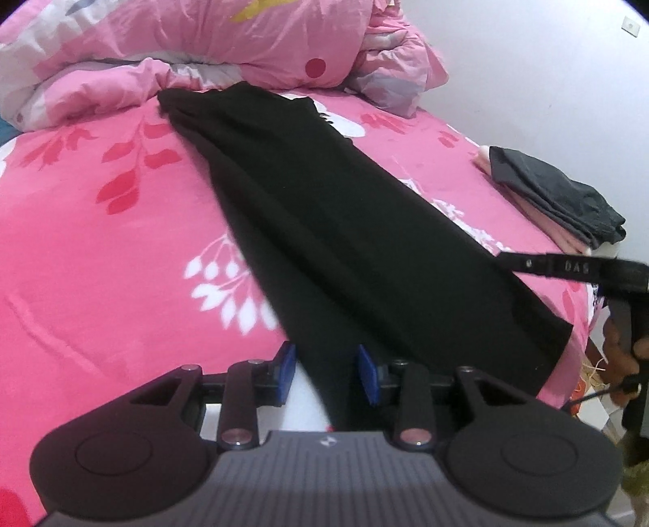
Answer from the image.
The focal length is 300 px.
Prompt: Can you tell if the spot at pixel 217,79 is more than 700 millimetres away from the camera? True or false?
Response: False.

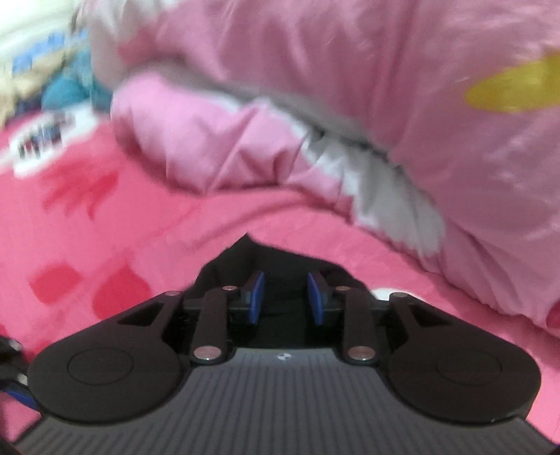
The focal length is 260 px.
Prompt: Can you tell if the spot at pixel 212,111 is more than 300 millimetres away from the camera? True or false?
Response: False.

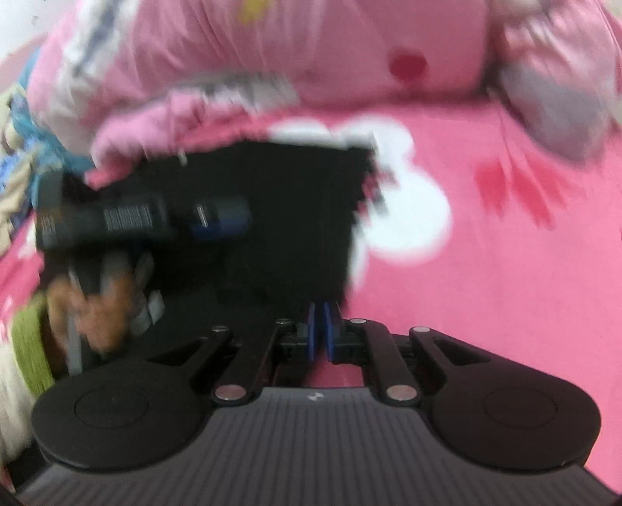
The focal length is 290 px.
Prompt: Can you tell if the spot at pixel 152,17 is more than 200 millimetres away from the camera? True or false?
Response: True.

